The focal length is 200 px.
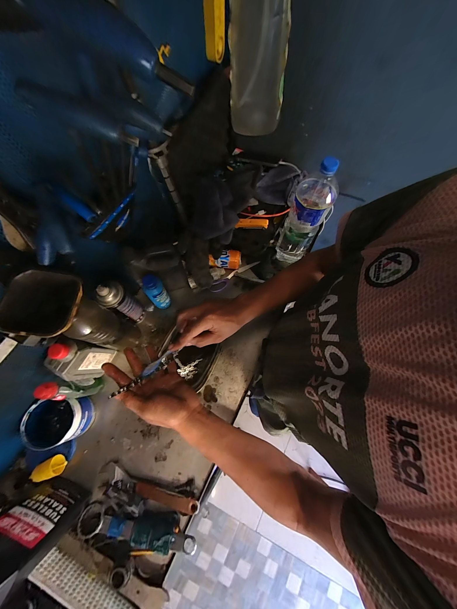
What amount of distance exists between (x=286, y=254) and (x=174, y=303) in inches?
15.16

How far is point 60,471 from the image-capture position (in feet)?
1.486

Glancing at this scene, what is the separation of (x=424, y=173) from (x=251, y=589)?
1.964m

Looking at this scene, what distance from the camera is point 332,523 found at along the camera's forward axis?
246 millimetres

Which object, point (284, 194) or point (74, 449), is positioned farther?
point (284, 194)

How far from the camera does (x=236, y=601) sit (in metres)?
1.028

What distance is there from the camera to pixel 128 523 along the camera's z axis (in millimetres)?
437

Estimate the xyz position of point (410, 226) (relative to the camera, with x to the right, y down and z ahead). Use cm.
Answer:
(18.8, -8.0, 20.8)

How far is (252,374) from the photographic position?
556 mm

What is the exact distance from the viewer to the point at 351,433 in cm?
21.5

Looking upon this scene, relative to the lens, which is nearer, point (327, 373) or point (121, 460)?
point (327, 373)

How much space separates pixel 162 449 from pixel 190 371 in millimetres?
190

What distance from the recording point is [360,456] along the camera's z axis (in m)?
0.206

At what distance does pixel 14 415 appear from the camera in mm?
423

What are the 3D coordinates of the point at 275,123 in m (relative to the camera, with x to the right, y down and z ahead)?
(0.057, -0.216, 0.241)

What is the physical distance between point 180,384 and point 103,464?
34.2 cm

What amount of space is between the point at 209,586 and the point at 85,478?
1.217 m

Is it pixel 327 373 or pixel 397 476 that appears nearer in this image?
pixel 397 476

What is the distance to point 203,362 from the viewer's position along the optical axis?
0.563 metres

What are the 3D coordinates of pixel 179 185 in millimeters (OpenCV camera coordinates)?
(-123, -298, 506)

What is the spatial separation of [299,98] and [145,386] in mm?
761

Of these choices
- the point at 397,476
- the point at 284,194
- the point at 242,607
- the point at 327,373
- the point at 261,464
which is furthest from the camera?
the point at 242,607

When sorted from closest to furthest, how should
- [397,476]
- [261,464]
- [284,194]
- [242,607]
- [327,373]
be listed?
[397,476] → [327,373] → [261,464] → [284,194] → [242,607]
